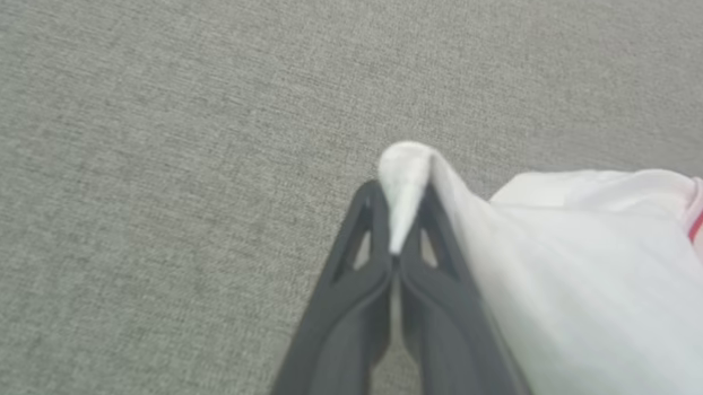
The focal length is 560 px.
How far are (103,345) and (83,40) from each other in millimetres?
113

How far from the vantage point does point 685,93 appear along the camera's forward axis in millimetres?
263

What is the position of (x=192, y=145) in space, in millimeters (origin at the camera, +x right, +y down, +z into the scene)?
(-52, -18, 187)

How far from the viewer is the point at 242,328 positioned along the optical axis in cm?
15.9

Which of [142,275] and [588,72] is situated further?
[588,72]

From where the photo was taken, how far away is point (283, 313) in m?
0.16

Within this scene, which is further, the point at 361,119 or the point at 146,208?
the point at 361,119

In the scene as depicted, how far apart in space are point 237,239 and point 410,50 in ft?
0.38

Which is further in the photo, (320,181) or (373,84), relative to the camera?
(373,84)

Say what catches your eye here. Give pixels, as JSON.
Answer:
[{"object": "white sleeve", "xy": [622, 333]}]

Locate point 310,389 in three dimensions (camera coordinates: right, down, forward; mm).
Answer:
(-4, 22, 64)

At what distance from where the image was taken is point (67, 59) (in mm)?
197

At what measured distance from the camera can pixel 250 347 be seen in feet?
0.52

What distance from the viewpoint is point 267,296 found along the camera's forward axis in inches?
6.49

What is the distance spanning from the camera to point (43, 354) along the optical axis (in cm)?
14.9

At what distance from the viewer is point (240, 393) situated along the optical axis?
0.15 meters

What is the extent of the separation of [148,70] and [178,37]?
0.02 meters
